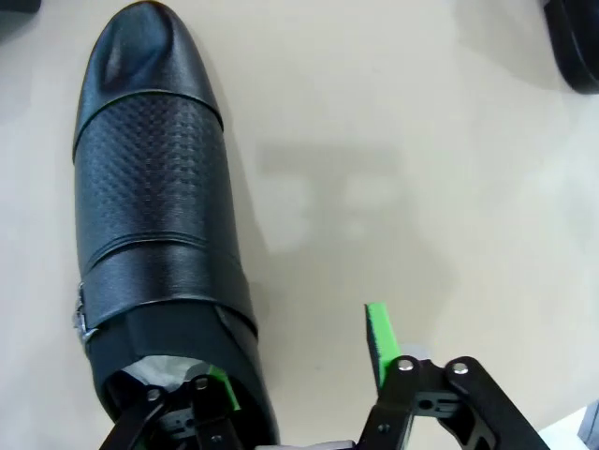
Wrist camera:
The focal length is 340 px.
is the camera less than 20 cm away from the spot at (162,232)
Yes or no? yes
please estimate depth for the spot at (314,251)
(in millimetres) About 196 mm from the camera.
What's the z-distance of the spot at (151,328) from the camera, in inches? It's roughly 4.1 in from the lens.
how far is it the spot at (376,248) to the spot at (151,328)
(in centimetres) Around 13.6 cm.
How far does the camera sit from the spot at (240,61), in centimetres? Approximately 17.8 cm.
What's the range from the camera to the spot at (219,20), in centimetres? Estimated at 17.3 cm.
